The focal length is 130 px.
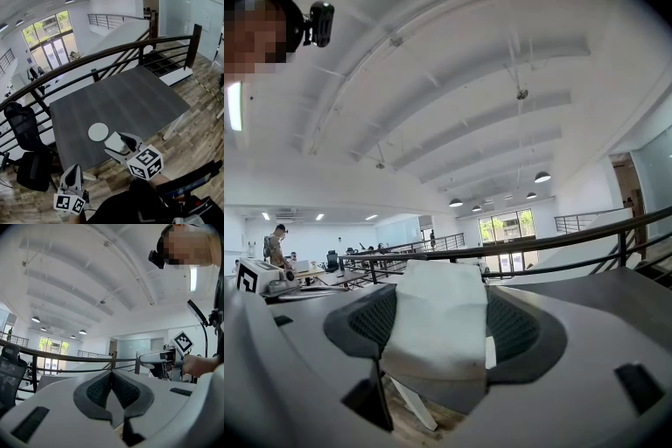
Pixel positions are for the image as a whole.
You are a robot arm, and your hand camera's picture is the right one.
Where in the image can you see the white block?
(435, 325)

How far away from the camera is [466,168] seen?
16.918ft

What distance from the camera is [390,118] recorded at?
7.506 feet

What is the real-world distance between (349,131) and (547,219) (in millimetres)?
7872

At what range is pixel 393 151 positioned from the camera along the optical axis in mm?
3574

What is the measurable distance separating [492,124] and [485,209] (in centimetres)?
433.9

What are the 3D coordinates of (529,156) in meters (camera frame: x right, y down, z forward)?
(3.218, -2.652, 4.416)

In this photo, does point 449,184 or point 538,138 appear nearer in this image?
point 538,138

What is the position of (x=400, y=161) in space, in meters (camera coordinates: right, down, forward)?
(-1.594, -2.152, 4.140)

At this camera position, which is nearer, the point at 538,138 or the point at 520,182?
the point at 538,138

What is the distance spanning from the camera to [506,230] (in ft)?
20.812

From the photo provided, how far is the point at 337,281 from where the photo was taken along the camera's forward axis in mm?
1419

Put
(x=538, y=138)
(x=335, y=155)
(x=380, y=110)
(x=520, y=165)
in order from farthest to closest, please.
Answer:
(x=520, y=165)
(x=538, y=138)
(x=335, y=155)
(x=380, y=110)

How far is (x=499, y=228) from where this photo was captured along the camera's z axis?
21.281ft

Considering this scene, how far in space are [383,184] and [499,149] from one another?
417.8cm

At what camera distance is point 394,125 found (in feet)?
7.732

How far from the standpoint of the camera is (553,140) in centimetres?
337.5

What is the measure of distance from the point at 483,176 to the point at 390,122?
4.445 meters
